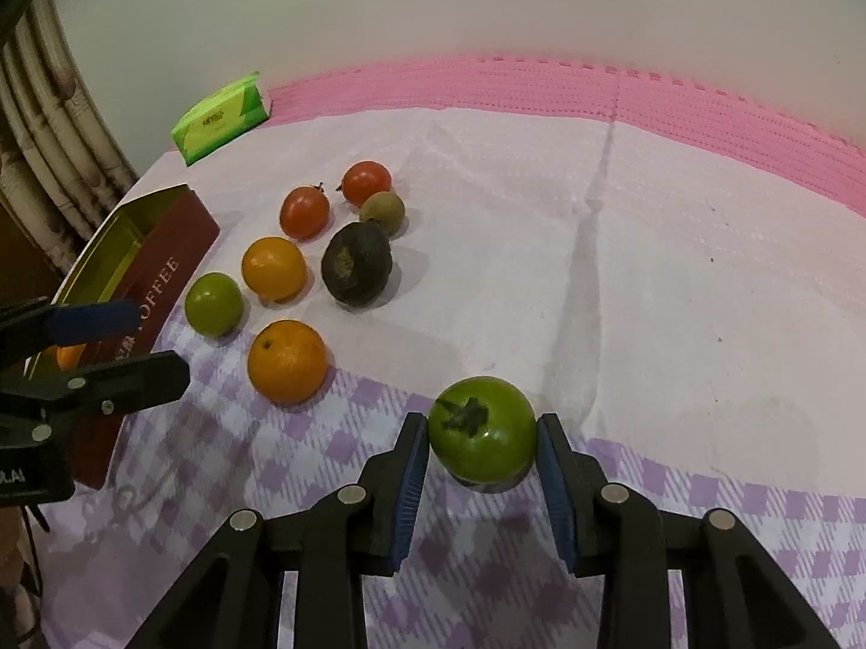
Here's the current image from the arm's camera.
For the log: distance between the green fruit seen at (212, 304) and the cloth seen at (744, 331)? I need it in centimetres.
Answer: 27.0 centimetres.
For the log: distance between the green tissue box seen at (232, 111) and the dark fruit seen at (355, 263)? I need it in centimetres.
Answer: 38.4 centimetres.
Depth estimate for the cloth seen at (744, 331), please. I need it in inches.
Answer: 5.8 inches.
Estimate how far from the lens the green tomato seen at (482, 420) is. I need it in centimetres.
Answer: 10.5 centimetres.
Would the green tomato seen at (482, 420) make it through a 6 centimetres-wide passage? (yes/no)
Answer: Yes.
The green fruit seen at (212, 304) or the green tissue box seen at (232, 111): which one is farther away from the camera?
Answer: The green tissue box.
